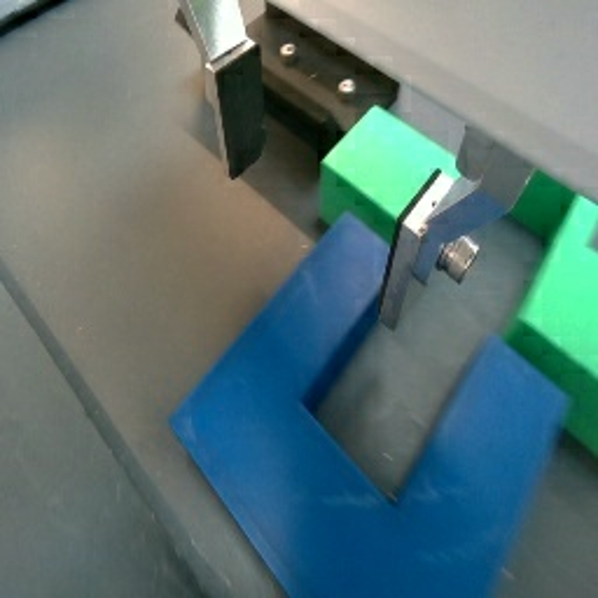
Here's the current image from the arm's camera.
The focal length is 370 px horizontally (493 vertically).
In terms of distance from the camera, does the spot at pixel <353, 71> exceed the spot at pixel <592, 363>? True or false?
true

Does the spot at pixel <106, 293> fall at a range of less than 9.3 cm from the camera? True or false?
false

I want to know how far the spot at pixel <391, 300> is from the camera. Use a full sentence.
From the lens, the spot at pixel <391, 300> is about 13.3 cm away.

the depth at the spot at pixel <395, 246>? Use a full sentence.
The camera is separated from the spot at pixel <395, 246> by 11.8 cm.

